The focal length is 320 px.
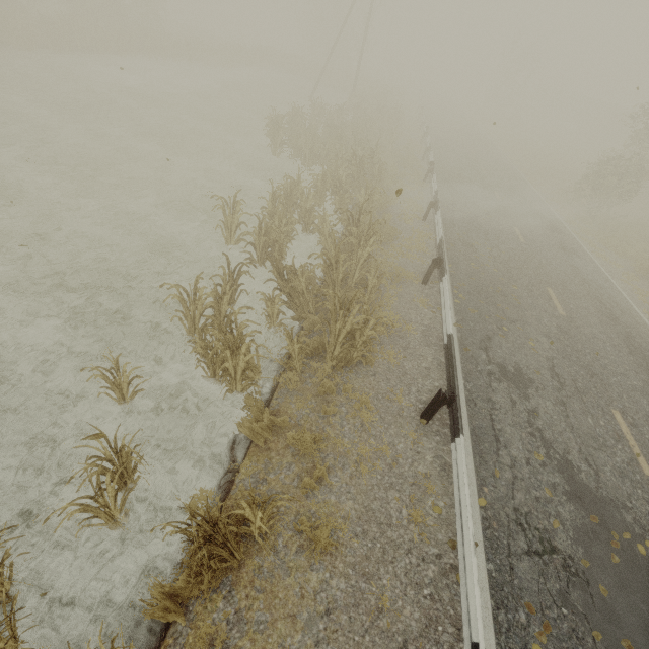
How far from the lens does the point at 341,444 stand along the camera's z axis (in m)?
5.65

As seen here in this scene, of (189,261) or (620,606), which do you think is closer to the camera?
(620,606)

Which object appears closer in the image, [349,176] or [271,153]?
[349,176]

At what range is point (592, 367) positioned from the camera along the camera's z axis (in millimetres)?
8359

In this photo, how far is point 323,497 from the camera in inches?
196

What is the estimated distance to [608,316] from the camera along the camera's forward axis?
34.9 ft

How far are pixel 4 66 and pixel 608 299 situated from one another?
3159 centimetres

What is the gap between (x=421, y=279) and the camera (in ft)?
33.8

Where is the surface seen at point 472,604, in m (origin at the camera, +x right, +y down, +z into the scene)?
(1.65, 3.14, 3.63)

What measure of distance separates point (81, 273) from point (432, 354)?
890 centimetres

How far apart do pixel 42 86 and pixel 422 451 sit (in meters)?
24.9

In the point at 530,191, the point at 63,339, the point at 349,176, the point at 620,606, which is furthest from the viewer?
the point at 530,191

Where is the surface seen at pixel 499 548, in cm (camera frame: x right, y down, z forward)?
(259, 331, 480)

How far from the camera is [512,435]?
632cm

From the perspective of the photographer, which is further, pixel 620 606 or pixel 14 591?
pixel 620 606

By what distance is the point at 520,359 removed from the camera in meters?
8.03

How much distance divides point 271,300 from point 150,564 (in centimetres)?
489

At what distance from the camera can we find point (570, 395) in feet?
24.3

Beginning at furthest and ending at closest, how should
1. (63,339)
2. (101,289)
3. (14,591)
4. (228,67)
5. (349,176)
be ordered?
(228,67) > (349,176) > (101,289) > (63,339) > (14,591)

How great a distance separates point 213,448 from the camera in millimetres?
5617

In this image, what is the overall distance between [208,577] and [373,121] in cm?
2454
